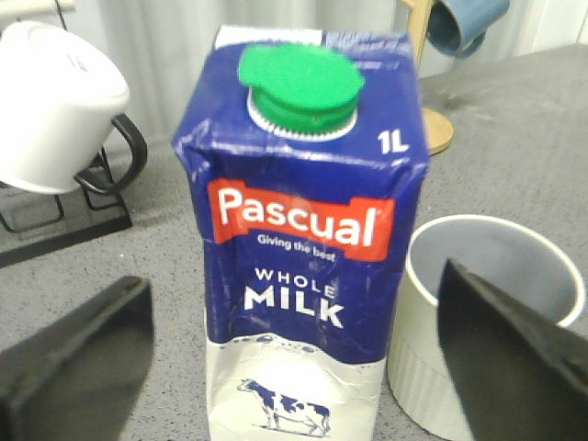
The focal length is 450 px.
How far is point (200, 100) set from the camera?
0.449ft

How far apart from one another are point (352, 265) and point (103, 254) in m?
0.294

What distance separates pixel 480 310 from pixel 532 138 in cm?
51.1

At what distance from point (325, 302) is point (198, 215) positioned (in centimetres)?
5.1

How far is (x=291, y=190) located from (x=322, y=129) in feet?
0.064

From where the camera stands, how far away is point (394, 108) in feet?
0.440

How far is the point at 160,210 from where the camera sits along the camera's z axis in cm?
42.0

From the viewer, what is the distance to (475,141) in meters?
0.523

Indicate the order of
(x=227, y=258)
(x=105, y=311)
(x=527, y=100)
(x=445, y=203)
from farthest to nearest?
(x=527, y=100)
(x=445, y=203)
(x=227, y=258)
(x=105, y=311)

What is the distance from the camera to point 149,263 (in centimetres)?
36.4

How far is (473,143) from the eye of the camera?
0.519 meters

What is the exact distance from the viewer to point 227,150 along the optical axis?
0.409 ft

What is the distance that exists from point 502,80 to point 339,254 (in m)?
0.646

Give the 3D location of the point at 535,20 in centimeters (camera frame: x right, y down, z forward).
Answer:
(40.4, -30.2, 76.3)

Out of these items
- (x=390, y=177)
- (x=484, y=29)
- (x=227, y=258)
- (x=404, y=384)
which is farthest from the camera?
(x=484, y=29)

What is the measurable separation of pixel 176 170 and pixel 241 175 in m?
0.367

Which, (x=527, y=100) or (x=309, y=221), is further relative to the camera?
(x=527, y=100)

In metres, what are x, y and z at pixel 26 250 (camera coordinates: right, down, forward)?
(-0.216, 0.040, 0.366)

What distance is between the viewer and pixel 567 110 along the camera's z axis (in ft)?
1.940

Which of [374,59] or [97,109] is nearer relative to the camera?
[374,59]

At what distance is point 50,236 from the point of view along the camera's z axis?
373 millimetres

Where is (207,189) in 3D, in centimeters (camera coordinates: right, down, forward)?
(-2.5, -0.3, 13.0)
